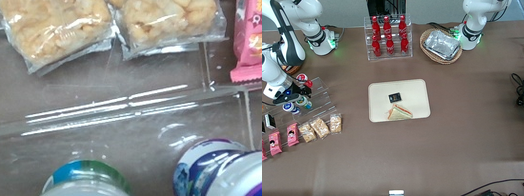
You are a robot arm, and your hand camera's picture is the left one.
The distance between the lens and the spot at (41,88) is 29.2 cm.
From the camera's viewpoint, the closer of the spot at (134,36) and the spot at (22,116) is the spot at (134,36).
The picture puts the spot at (249,10) at a depth of 24.3 cm.
A string stretched from the spot at (25,123) to the spot at (22,116) would measure 0.6 cm.
Of the spot at (25,123) and the spot at (72,26), the more remote from the camera is the spot at (25,123).
The camera sees the spot at (159,7) at a depth of 24.6 cm.
The Euclidean distance from the spot at (41,88) to the spot at (134,36) measures 9.1 cm.
